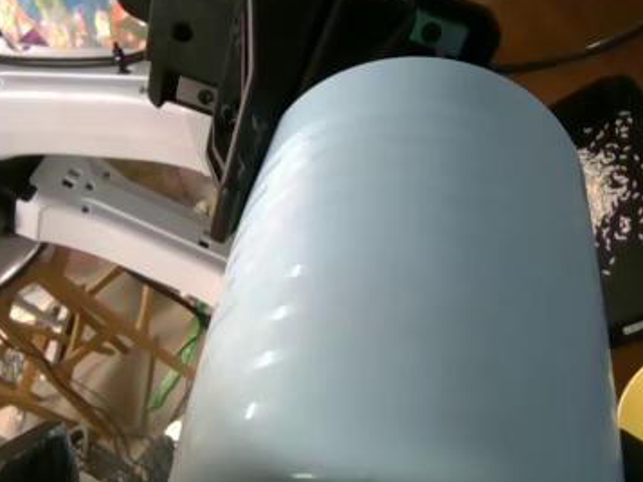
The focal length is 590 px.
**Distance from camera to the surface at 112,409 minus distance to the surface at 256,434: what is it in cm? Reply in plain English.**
It's 218.3 centimetres farther away.

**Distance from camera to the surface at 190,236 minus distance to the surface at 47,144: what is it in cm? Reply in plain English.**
It's 7.8 centimetres farther away.

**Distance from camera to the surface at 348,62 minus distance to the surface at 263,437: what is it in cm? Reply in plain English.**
It's 7.4 centimetres farther away.

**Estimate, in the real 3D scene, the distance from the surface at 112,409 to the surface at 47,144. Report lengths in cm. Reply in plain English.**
About 212.4 centimetres apart.

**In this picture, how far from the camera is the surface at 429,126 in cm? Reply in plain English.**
The surface at 429,126 sits about 9.1 centimetres away.

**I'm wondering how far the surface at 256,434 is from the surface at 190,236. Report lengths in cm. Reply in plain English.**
approx 37.7 centimetres

